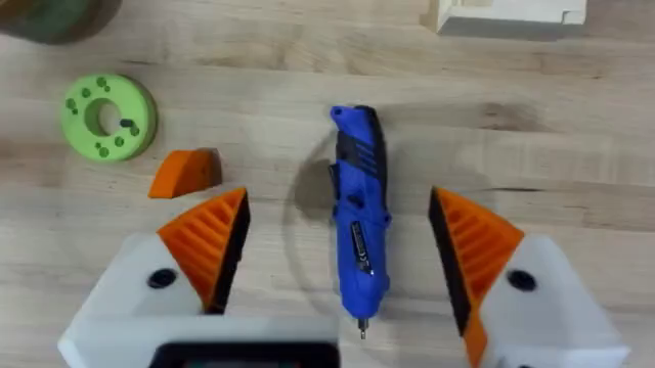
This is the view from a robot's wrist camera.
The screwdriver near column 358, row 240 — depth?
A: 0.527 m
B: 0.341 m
B: 0.341 m
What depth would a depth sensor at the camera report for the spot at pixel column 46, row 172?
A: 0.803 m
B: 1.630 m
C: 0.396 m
C: 0.396 m
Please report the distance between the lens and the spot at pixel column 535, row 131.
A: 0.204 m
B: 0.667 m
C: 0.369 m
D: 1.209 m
C: 0.369 m
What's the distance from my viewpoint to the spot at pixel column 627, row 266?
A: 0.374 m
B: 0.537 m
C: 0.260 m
A: 0.374 m
